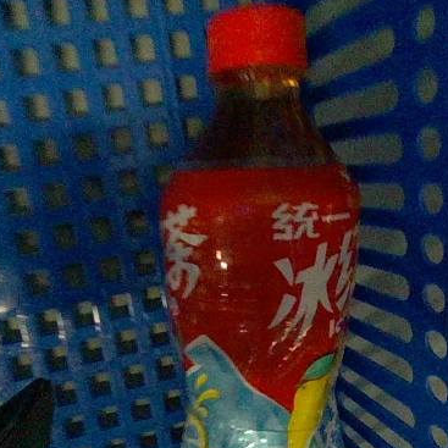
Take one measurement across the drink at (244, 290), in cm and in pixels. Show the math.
Real size ≈ 5.7 cm
Edge pixels: (166, 290), (352, 290)
Size in the image = 352 − 166 = 186 px
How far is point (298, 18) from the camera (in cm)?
14.0
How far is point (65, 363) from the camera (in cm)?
18.6
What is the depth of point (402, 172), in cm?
13.8
